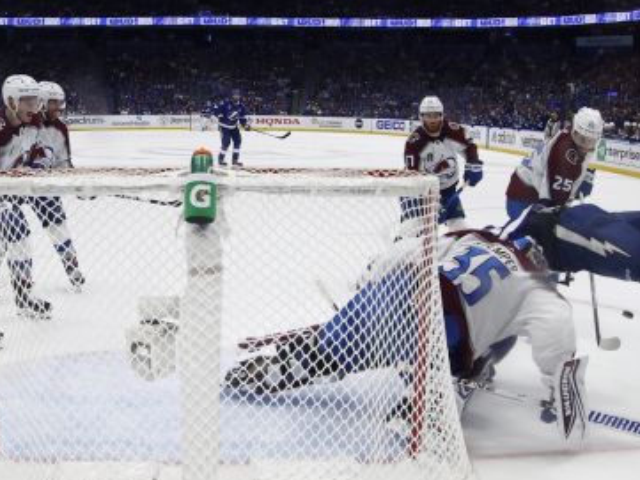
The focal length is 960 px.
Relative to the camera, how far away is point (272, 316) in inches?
219

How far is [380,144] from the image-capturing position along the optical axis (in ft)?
79.8

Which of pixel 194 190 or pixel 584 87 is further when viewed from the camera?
pixel 584 87

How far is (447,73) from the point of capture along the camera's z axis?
3655cm

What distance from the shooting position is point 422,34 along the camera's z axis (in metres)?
37.6

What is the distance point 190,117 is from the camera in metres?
31.0

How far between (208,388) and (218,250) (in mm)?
368

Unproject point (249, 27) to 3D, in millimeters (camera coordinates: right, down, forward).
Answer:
(-2800, -8348, 37903)

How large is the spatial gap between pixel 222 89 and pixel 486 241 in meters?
31.7

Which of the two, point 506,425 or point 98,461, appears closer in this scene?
point 98,461

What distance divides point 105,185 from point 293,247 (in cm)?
409

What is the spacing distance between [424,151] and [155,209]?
334 cm

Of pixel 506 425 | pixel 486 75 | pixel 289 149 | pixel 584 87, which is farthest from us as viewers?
pixel 486 75

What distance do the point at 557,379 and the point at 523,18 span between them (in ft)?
107

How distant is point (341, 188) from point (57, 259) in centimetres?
337

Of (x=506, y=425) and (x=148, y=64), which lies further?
(x=148, y=64)

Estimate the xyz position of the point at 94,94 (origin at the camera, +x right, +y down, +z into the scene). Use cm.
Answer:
(-848, -547, 3591)

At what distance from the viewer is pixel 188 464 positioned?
98.2 inches

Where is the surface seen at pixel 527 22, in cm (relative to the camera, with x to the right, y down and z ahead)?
(724, -761, 3422)

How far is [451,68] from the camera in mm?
36697

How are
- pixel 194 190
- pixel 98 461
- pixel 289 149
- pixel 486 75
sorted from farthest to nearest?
1. pixel 486 75
2. pixel 289 149
3. pixel 98 461
4. pixel 194 190

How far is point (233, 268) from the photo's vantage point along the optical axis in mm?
6451

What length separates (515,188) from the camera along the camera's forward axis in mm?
5715
